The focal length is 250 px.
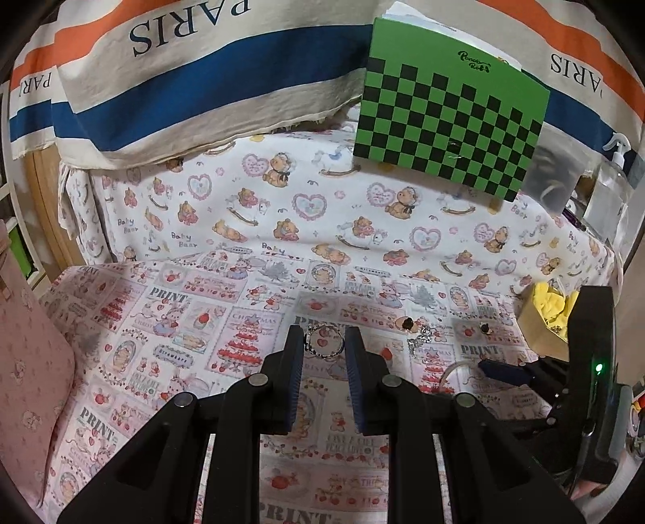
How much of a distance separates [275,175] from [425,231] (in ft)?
0.565

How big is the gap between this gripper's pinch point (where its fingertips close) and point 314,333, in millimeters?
89

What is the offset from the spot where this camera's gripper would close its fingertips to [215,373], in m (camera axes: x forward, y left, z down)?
(0.047, 0.086, 0.051)

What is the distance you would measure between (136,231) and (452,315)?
0.475 meters

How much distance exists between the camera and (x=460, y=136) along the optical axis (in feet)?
0.545

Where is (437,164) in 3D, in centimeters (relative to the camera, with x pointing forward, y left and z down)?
(18.9, -10.4, -9.3)

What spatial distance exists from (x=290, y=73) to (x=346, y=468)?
33.2 centimetres

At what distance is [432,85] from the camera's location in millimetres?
143

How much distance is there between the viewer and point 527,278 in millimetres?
270

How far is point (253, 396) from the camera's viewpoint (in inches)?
2.64

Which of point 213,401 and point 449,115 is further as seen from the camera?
point 449,115

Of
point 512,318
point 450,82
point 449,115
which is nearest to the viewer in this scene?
point 450,82

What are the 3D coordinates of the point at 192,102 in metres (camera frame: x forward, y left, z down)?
(0.174, 0.124, -0.160)

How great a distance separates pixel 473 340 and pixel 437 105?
0.239 meters

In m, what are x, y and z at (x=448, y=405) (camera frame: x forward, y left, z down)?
(0.065, -0.042, 0.045)

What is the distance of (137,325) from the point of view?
20.1 centimetres

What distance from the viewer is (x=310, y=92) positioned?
20.9cm

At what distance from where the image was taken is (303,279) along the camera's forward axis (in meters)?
0.275

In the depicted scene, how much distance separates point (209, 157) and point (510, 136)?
30.5 cm

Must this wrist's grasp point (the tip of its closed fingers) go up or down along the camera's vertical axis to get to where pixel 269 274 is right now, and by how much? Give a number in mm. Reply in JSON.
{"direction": "up", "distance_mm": 29}

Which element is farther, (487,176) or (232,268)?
(232,268)

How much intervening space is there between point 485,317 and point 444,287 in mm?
69

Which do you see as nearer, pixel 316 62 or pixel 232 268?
pixel 316 62

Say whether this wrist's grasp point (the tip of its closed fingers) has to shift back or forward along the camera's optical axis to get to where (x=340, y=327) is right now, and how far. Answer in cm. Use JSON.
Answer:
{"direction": "forward", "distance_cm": 9.5}

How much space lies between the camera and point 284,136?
22.7 centimetres

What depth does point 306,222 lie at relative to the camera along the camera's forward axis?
0.269 metres

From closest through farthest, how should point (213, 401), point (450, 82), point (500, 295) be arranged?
point (213, 401) < point (450, 82) < point (500, 295)
